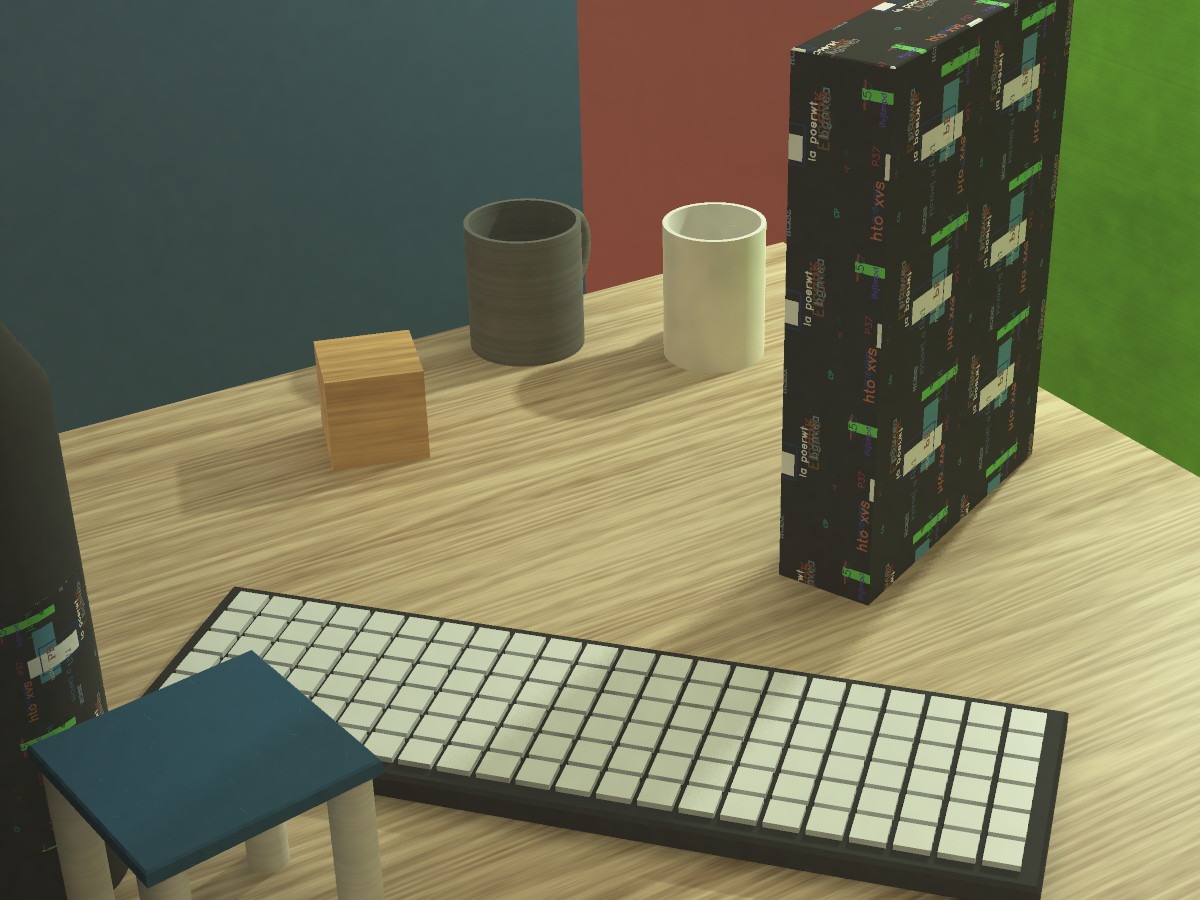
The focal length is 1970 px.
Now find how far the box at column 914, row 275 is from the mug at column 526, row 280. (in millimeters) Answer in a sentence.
The distance separating the mug at column 526, row 280 and the box at column 914, row 275 is roughly 356 mm.
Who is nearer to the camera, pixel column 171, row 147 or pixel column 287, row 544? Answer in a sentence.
Pixel column 171, row 147 and pixel column 287, row 544 differ in depth, and the closer of them is pixel column 287, row 544.
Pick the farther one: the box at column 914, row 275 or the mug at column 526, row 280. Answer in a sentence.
Looking at the box at column 914, row 275 and the mug at column 526, row 280, the one further back is the mug.
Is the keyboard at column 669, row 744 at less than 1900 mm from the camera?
yes
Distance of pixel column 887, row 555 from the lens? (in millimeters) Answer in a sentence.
The camera is separated from pixel column 887, row 555 by 1038 mm.
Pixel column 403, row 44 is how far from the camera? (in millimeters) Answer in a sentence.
Pixel column 403, row 44 has a depth from the camera of 1600 mm.
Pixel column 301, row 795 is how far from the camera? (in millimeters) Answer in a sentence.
The distance from the camera to pixel column 301, row 795 is 747 mm.
